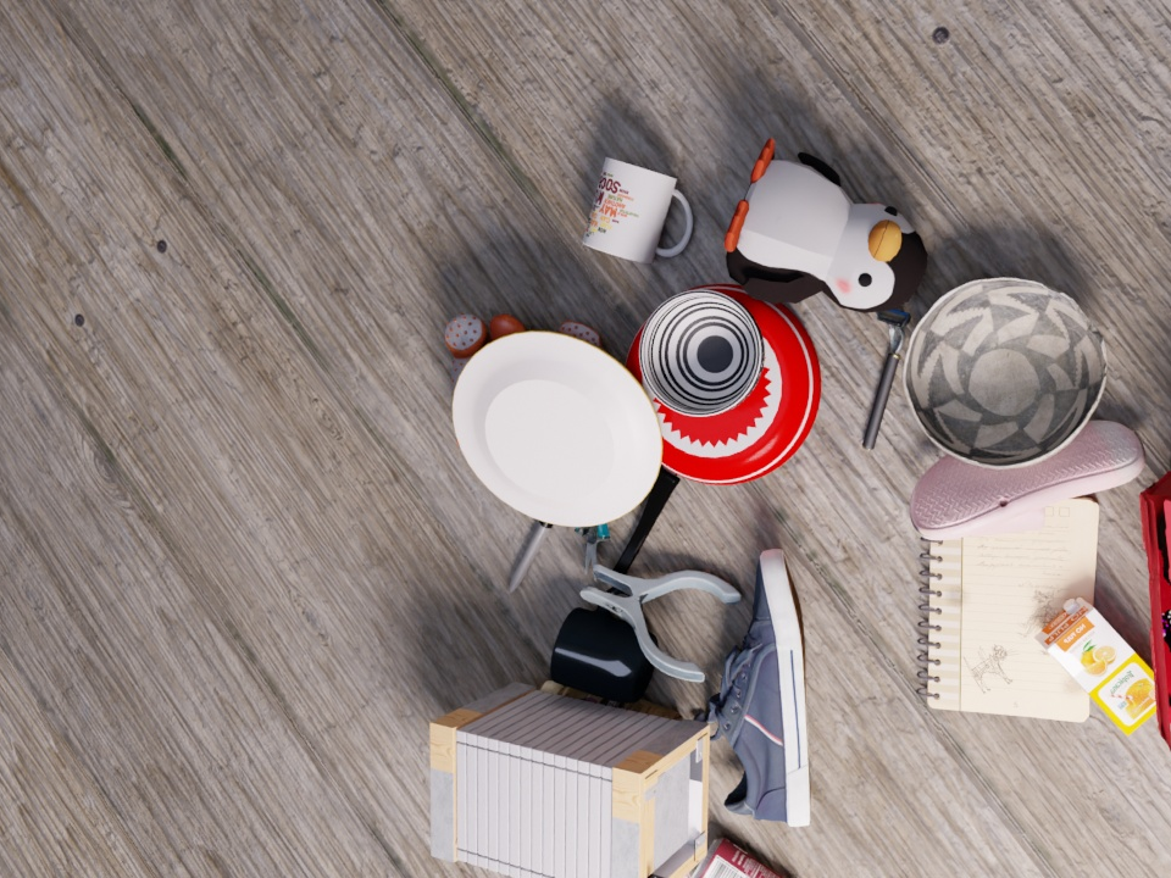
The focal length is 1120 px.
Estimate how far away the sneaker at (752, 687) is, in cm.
115.7
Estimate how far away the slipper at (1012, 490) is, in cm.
105.4
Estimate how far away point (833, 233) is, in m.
1.009
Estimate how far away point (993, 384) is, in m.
1.006
